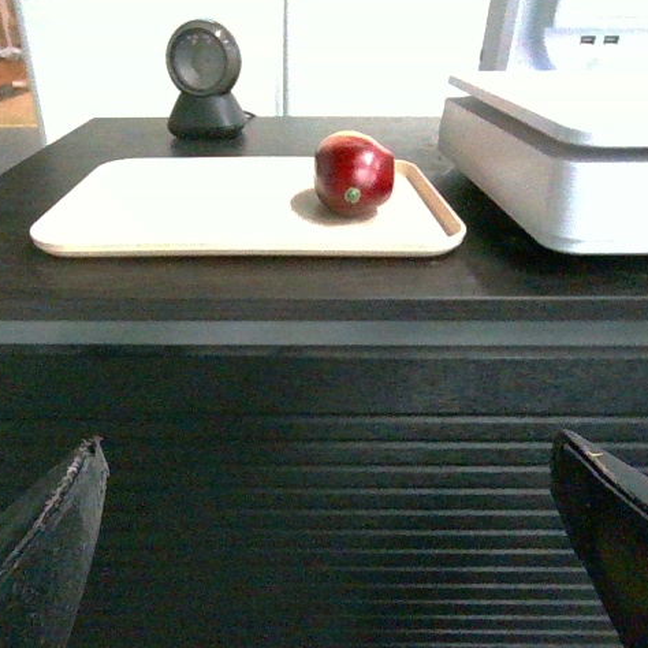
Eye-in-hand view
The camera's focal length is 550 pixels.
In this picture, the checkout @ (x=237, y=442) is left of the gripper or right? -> Left.
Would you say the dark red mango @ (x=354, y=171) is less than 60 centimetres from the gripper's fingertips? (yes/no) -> yes
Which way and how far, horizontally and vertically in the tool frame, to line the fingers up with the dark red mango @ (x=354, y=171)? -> Go 4.9 centimetres right and 3.4 centimetres down.
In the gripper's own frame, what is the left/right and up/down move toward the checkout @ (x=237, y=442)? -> Go 3.4 centimetres left and 17.8 centimetres down.
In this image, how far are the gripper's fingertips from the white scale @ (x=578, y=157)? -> Something like 29.2 centimetres.
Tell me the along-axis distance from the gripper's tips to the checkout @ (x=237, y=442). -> About 20.1 centimetres, forward only.
